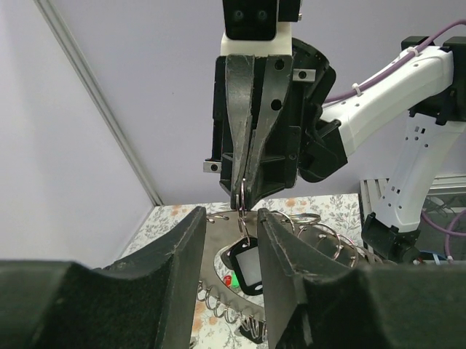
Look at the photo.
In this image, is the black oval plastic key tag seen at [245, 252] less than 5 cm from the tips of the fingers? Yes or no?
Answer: Yes
